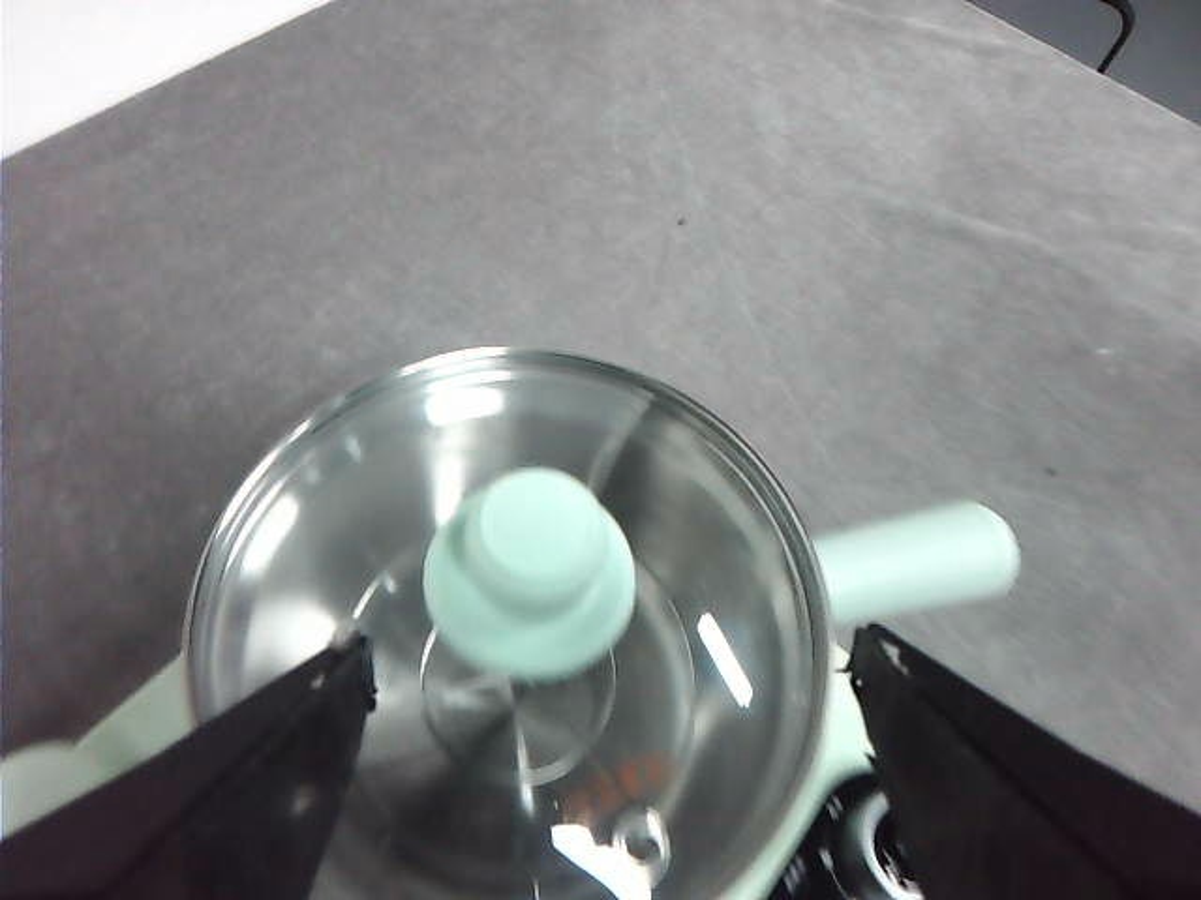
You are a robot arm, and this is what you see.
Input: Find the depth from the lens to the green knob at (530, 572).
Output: About 181 mm
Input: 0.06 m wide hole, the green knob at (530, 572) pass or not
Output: Yes
